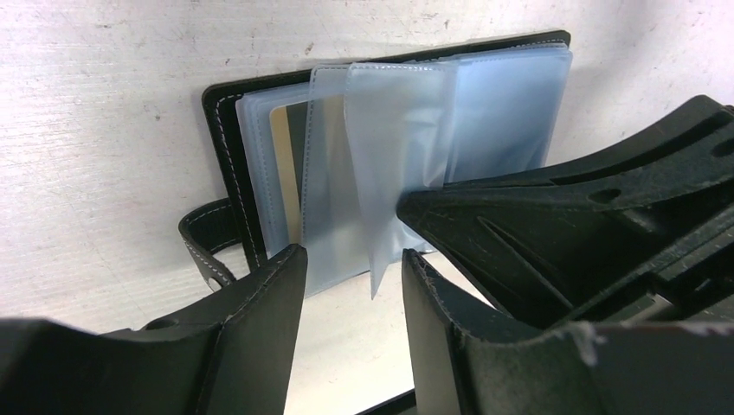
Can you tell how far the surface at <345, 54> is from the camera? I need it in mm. 129
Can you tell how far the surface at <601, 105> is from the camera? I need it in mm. 210
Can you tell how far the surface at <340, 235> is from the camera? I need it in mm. 165
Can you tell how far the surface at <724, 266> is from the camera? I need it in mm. 118
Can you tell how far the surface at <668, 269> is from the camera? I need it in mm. 120
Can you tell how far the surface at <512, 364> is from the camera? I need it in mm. 43
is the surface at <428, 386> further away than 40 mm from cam yes
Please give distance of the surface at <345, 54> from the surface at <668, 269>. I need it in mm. 128
